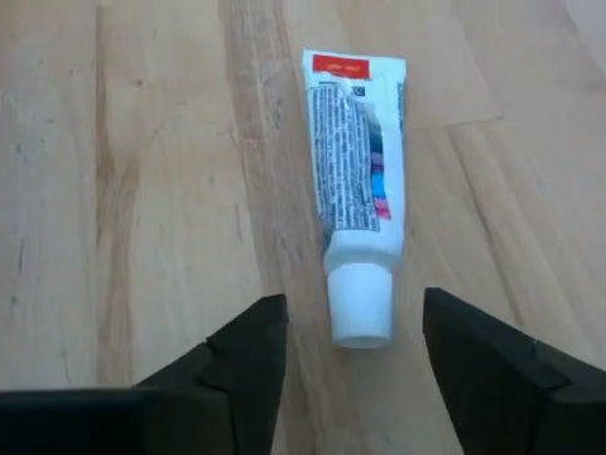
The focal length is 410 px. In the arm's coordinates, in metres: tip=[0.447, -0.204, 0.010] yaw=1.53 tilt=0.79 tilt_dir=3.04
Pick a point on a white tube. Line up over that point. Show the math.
White tube: at (355, 82)
Spot straight below the gripper: (352, 302)
Error right in the image: about 0.003 m
Error up in the image: about 0.075 m
Image right, in the arm's axes = (cos(yaw), sin(yaw)) = (cos(1.53), sin(1.53)) = (0.041, 0.999)
Image up, in the arm's axes = (-sin(yaw), cos(yaw)) = (-0.999, 0.041)
Move = error right * image right + error up * image up = 0.003 * (0.041, 0.999) + 0.075 * (-0.999, 0.041) = (-0.075, 0.006) m
Target = tip + move = (0.447, -0.204) + (-0.075, 0.006) = (0.372, -0.198) m
Length of the move = sqrt((-0.075)^2 + 0.006^2) = 0.075 m
Lined up before moving (within 0.02 m)? 0.075 >= 0.02, so no
